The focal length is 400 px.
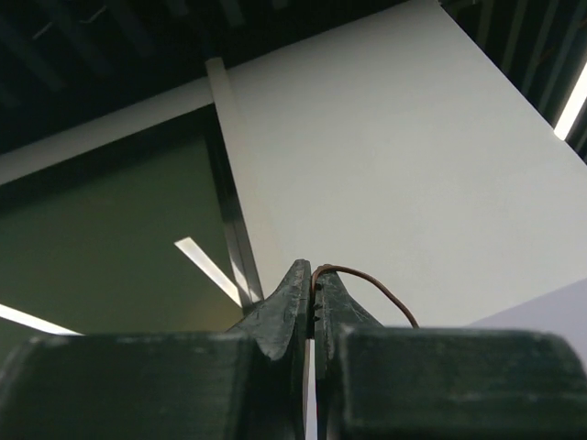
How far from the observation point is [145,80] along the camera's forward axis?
118.1cm

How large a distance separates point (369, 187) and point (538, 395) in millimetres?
916

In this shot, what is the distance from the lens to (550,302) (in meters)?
0.680

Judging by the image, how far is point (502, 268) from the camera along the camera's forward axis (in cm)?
76.8

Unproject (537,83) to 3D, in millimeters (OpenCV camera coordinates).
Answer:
(918, -513, 1430)

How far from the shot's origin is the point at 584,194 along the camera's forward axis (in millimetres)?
798

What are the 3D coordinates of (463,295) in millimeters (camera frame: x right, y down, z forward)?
(335, 149, 758)

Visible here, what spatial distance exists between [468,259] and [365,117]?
45.3 cm

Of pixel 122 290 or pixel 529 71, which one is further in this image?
pixel 529 71

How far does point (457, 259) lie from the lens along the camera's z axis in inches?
31.40

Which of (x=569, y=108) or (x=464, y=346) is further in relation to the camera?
(x=569, y=108)

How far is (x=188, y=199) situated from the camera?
1.097 metres

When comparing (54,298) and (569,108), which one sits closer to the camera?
(54,298)

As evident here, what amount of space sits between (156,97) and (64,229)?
465mm

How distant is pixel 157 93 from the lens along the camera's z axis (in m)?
1.232

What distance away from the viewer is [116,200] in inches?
45.08

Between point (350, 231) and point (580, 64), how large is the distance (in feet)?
3.843

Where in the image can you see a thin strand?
(370, 280)
